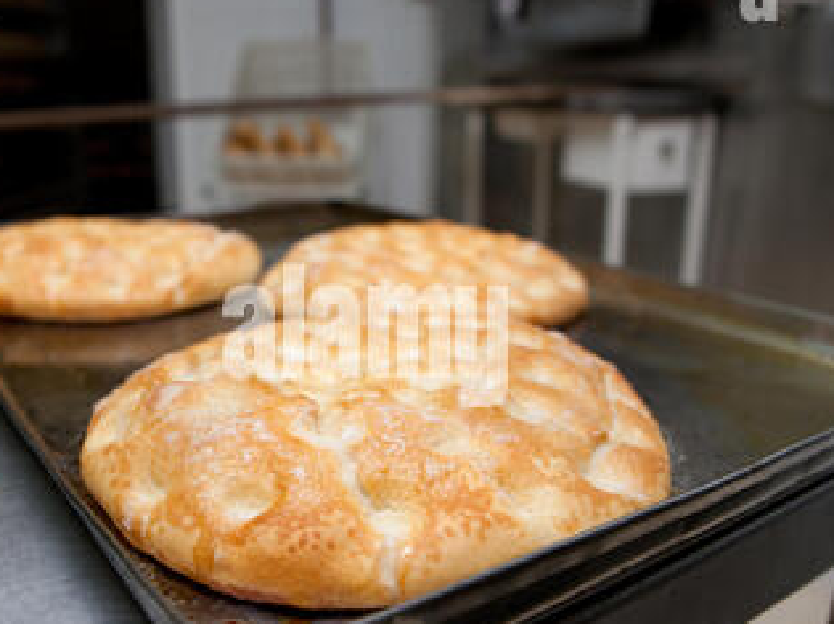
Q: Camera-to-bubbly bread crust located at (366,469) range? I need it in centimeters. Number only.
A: 45.7
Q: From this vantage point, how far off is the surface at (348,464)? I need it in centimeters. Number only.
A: 46.3
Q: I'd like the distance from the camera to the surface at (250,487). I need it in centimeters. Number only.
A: 45.2
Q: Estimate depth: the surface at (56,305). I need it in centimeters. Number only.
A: 70.2
